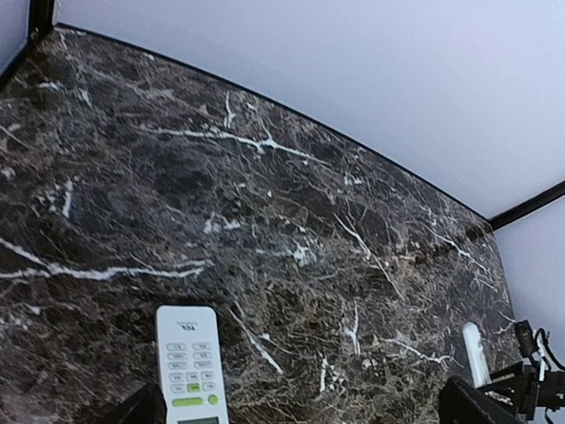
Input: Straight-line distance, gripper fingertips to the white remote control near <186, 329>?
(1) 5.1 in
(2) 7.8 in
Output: (2) 7.8 in
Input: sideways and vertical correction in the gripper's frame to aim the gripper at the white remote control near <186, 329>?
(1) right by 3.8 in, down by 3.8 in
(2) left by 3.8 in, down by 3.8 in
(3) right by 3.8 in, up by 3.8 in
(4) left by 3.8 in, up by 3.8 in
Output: (2) left by 3.8 in, down by 3.8 in
